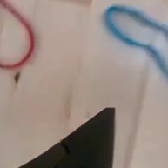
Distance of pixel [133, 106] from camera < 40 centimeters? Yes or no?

Yes.

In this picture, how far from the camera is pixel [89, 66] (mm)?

175 millimeters.

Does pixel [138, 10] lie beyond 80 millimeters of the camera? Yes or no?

Yes.

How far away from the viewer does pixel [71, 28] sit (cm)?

17.1 centimeters.

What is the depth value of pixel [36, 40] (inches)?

6.7 inches.

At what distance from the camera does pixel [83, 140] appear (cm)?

7.7 centimeters.

